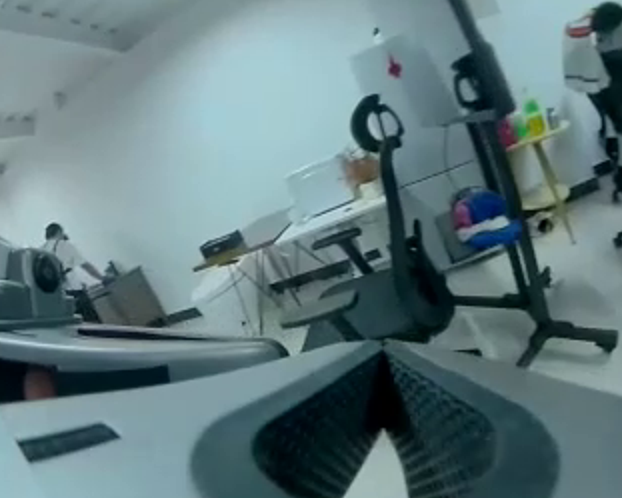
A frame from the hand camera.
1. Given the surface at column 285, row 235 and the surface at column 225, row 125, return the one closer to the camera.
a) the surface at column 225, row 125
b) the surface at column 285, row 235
b) the surface at column 285, row 235
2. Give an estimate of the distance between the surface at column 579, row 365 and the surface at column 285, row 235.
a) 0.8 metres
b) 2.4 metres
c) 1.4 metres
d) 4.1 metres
c) 1.4 metres
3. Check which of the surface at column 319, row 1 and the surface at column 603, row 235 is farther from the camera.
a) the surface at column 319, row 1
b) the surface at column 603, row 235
a) the surface at column 319, row 1
